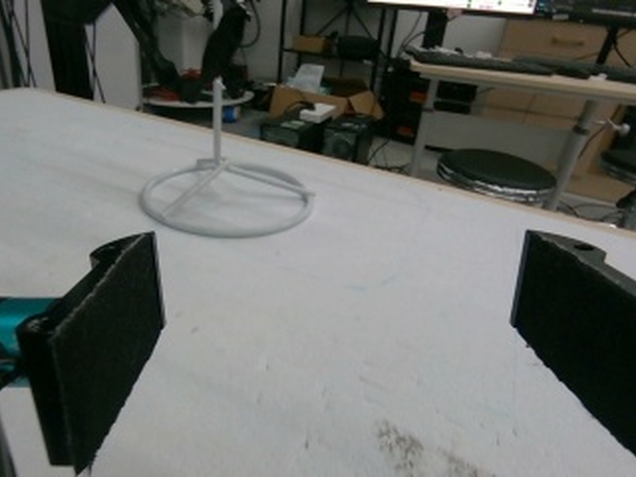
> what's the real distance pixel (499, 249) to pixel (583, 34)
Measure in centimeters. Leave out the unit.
232.7
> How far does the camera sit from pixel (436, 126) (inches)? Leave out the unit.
83.1
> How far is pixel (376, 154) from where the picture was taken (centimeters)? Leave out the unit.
256.8
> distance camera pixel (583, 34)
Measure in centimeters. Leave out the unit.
212.2
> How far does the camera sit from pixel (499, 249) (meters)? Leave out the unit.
0.333
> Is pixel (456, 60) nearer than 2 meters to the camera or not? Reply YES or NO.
YES
